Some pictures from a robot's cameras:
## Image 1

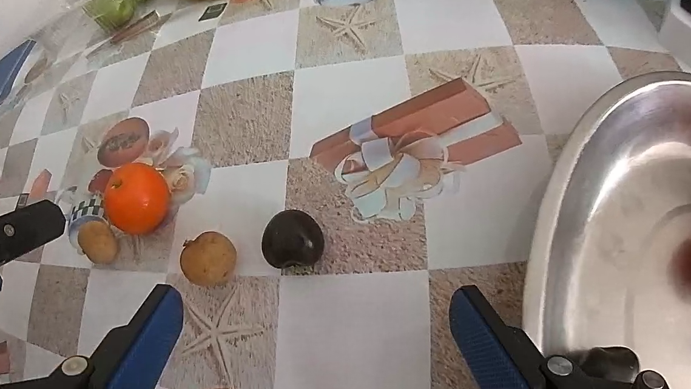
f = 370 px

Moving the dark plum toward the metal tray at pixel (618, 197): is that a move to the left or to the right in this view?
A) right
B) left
A) right
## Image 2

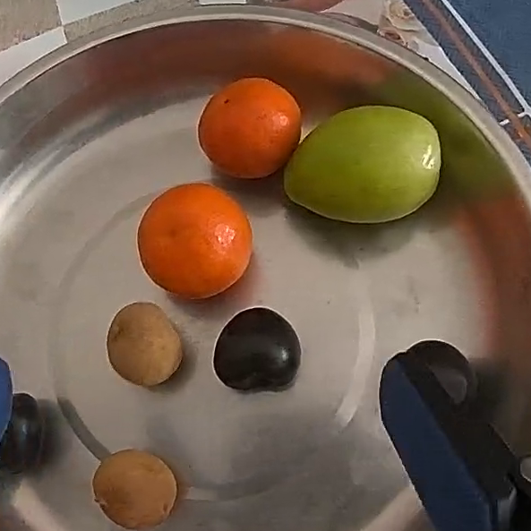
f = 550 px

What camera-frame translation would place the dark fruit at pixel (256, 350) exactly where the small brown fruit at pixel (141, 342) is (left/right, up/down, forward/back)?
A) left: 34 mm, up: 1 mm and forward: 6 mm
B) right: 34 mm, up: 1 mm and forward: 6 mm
A) left: 34 mm, up: 1 mm and forward: 6 mm
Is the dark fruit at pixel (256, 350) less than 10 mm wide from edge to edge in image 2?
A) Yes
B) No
B) No
